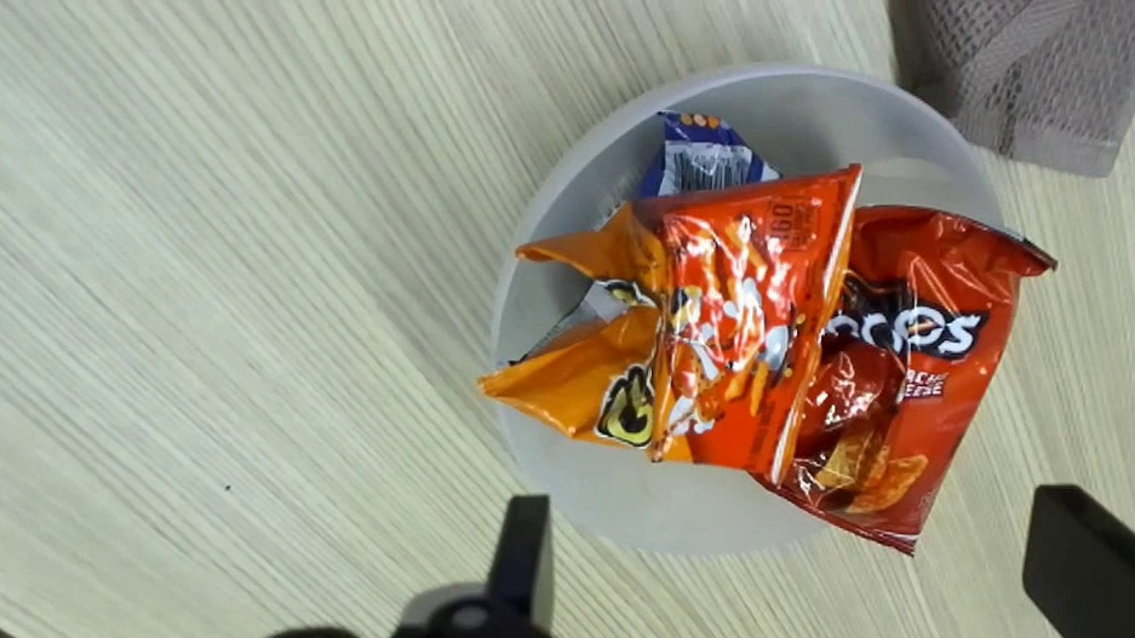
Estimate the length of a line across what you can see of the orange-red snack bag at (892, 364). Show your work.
Real span ≈ 12.3 cm
Opposite edges: (818, 514), (965, 219)
Apparent span = √((965 − 818)² + (514 − 219)²) = 330 px
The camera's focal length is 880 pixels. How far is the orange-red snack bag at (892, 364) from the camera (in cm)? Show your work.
Distance from the camera = focal length × real span / apparent span = 880 × 12.3 / 330 = 32.8 cm
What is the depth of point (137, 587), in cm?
43.0
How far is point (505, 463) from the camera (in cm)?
43.9
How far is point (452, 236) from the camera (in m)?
0.371
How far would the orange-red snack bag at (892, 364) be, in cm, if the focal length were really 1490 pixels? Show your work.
Distance from the camera = focal length × real span / apparent span = 1490 × 12.3 / 330 = 55.5 cm
